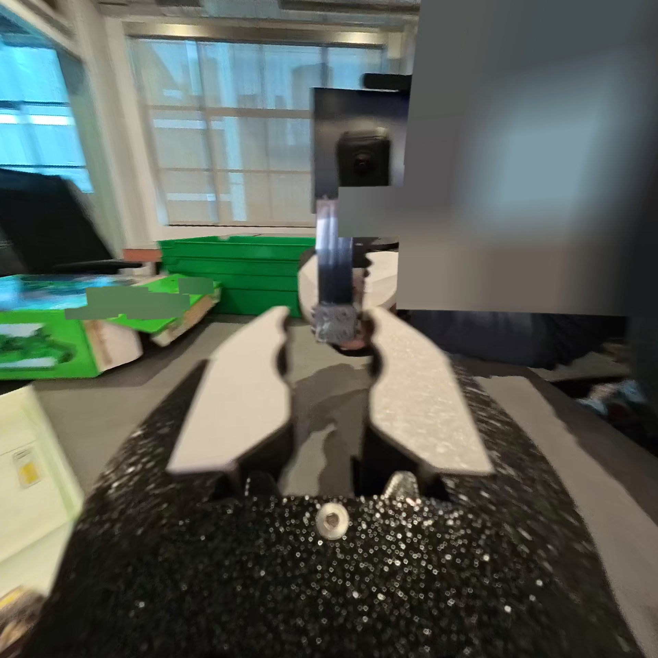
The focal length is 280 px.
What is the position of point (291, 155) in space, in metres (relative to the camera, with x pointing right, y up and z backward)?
(-0.499, 2.314, -3.674)

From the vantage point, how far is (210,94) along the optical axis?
340.5 cm

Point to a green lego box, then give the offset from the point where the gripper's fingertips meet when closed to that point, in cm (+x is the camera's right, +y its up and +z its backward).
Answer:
[53,341], offset (-27.9, -2.1, -13.5)

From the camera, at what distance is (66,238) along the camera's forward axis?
1.052 m

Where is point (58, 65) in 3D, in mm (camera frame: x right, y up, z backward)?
(-2866, 2790, -2921)

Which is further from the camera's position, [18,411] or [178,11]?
[178,11]

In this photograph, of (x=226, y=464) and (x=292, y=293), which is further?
(x=292, y=293)

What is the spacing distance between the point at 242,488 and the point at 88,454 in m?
0.216

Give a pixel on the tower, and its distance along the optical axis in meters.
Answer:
(333, 271), 0.128 meters

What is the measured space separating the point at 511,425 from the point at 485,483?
2.0cm

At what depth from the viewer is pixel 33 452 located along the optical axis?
0.200 metres

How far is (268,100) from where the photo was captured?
3.454 meters

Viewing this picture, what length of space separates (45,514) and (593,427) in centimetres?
40.3

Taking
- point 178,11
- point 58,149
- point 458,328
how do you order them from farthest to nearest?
point 58,149
point 178,11
point 458,328

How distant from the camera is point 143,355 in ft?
1.160

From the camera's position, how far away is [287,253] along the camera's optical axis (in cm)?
44.7

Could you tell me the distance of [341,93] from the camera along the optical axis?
2.294m

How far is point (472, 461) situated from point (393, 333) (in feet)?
0.174

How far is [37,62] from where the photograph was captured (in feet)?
10.304
